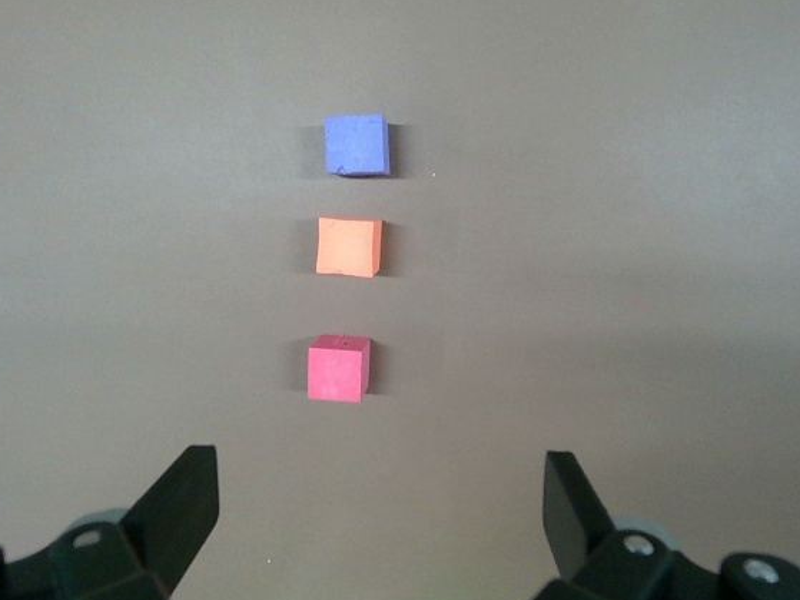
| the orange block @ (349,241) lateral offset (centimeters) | 6.2 to the left |
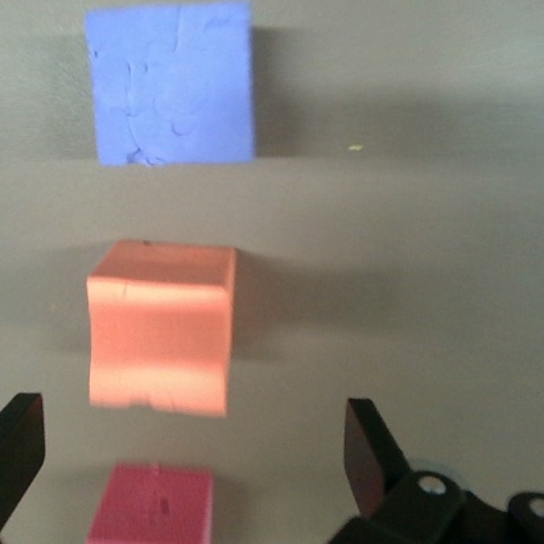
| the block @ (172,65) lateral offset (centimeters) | 1.0 to the left |
